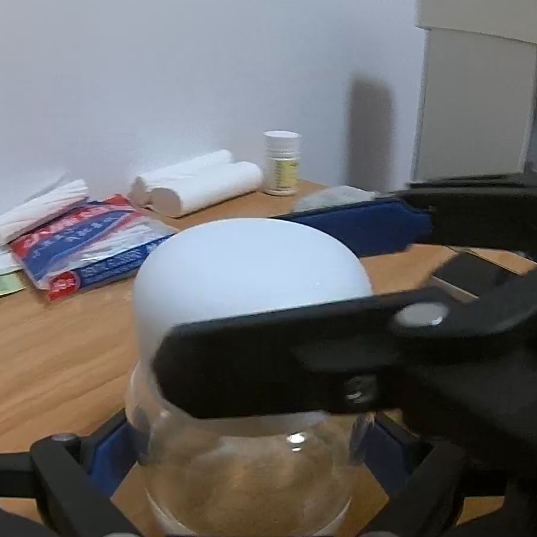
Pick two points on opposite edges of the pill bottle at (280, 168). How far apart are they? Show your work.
True size ≈ 7.4 cm
Endpoints: (279, 196), (282, 130)
Size in pixels = √((282 − 279)² + (196 − 130)²) = 66 px
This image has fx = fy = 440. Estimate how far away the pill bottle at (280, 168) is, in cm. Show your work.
Distance from the camera = focal length × true size / size in pixels = 440 × 7.4 / 66 = 49.3 cm
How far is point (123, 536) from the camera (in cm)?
6.0
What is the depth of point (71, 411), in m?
0.205
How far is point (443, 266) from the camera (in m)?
0.321
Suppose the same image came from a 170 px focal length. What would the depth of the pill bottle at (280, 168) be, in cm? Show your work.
Distance from the camera = focal length × true size / size in pixels = 170 × 7.4 / 66 = 19.1 cm
